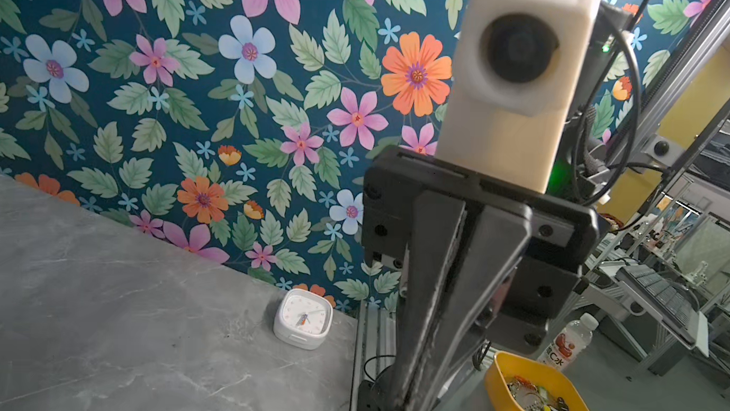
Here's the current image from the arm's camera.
Does the white alarm clock fail to be farther from the lens than the bottle at 571,341? Return JSON. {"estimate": "yes"}
Which side edge of the image is the white alarm clock not nearer to than the bottle at 571,341, right or left? Return JSON. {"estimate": "right"}
Held up as a printed transparency and seen from its reverse side, which side of the white alarm clock would the bottle at 571,341 be on, right or left? Return JSON. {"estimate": "left"}
If someone said the white alarm clock is nearer the camera than the bottle at 571,341, would they be wrong or right? Return JSON. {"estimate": "right"}
